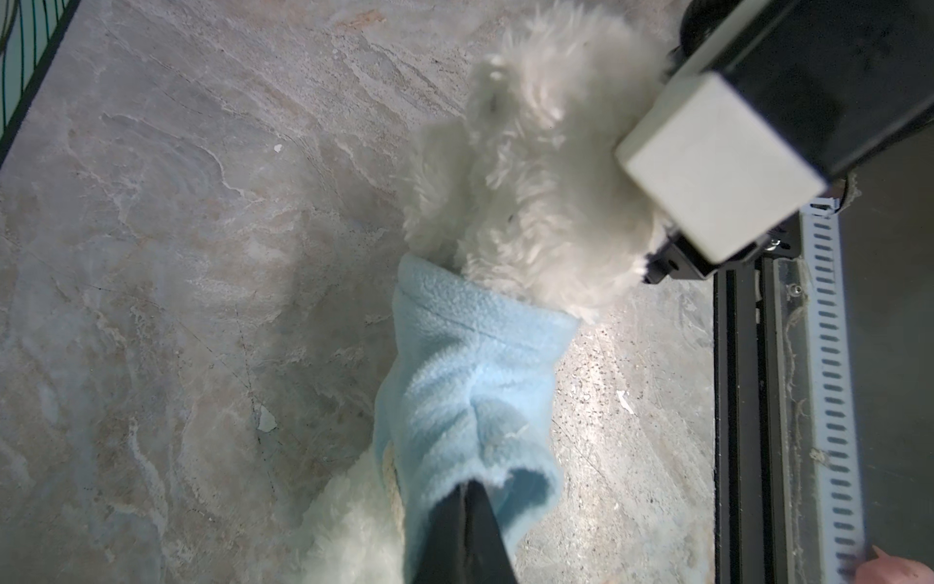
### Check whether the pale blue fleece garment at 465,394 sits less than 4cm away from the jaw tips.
yep

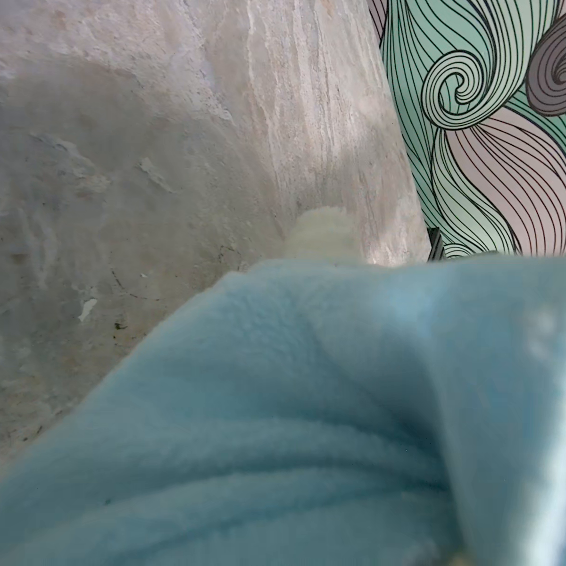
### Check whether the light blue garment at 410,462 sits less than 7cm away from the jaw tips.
yep

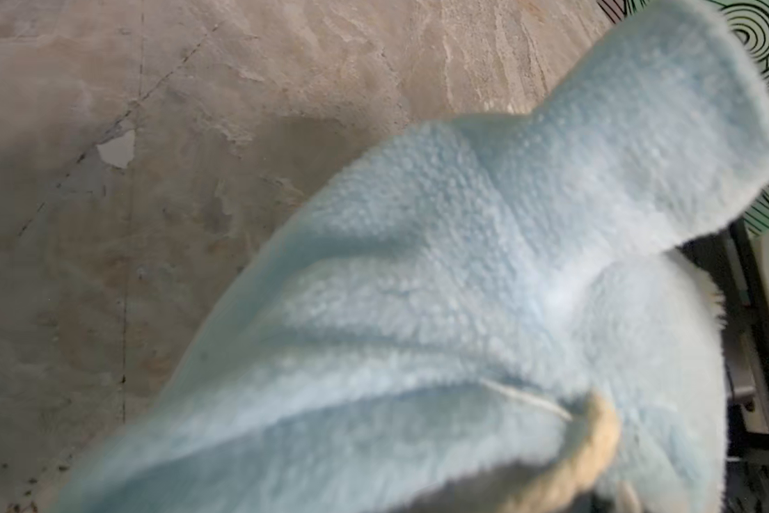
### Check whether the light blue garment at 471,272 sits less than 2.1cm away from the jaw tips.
nope

